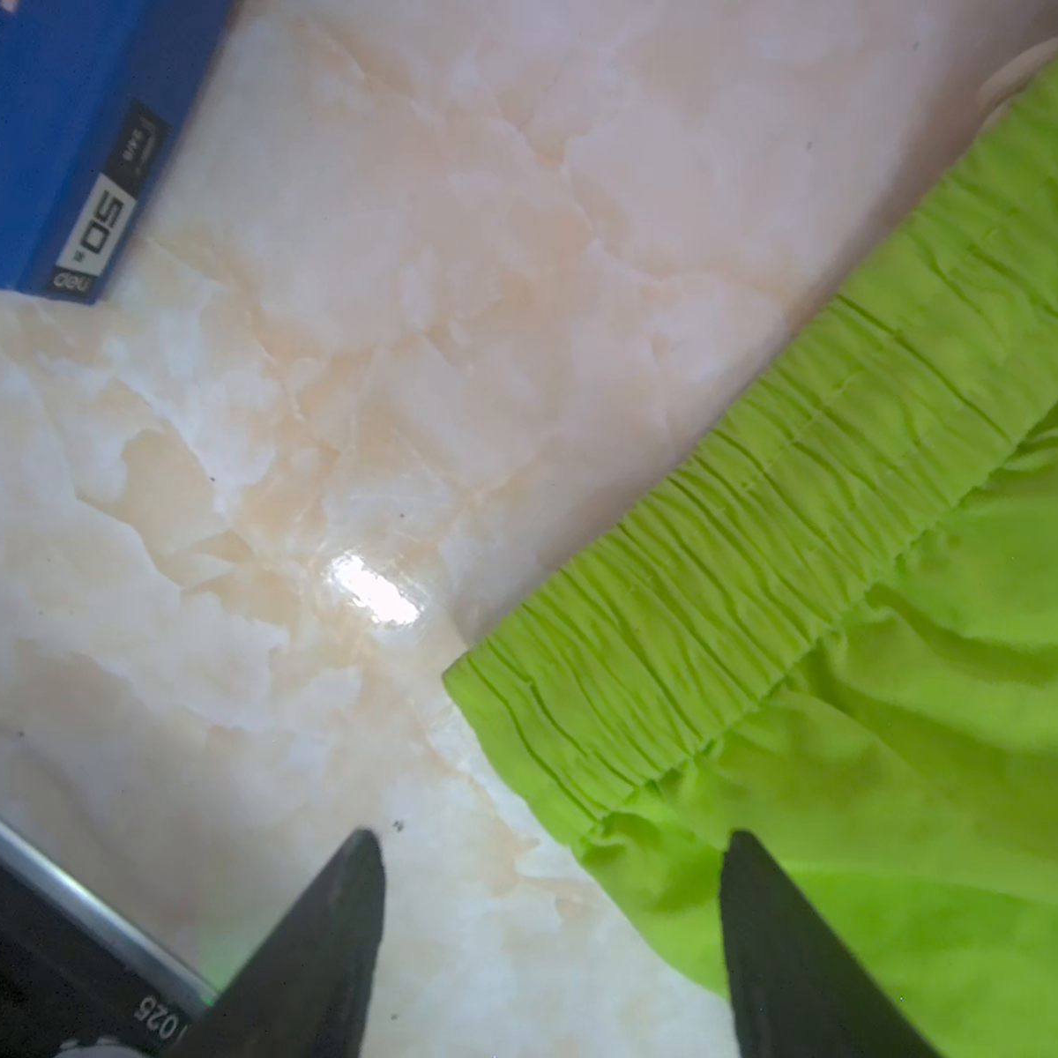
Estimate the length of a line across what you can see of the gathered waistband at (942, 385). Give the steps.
Real size ≈ 4.8 cm
Edges: (843, 287), (1010, 452)
Apparent size = √((1010 − 843)² + (452 − 287)²) = 235 px
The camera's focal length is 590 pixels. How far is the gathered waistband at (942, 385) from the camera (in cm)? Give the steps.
Distance from the camera = focal length × real size ÷ apparent size = 590 × 4.8 ÷ 235 = 12.1 cm
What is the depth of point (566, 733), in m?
0.138
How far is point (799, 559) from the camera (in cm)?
13.0
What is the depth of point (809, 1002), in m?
0.063
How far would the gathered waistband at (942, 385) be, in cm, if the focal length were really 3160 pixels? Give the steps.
Distance from the camera = focal length × real size ÷ apparent size = 3160 × 4.8 ÷ 235 = 64.5 cm
